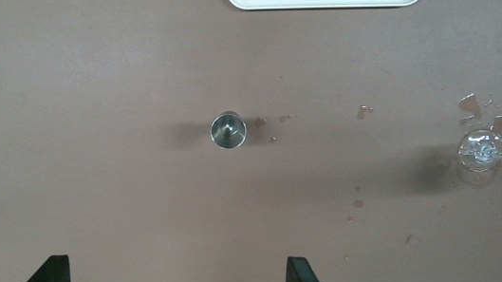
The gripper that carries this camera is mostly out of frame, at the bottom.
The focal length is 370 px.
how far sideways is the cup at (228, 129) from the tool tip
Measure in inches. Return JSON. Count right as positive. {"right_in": 2.1}
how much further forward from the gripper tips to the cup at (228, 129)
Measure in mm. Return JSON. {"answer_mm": 445}
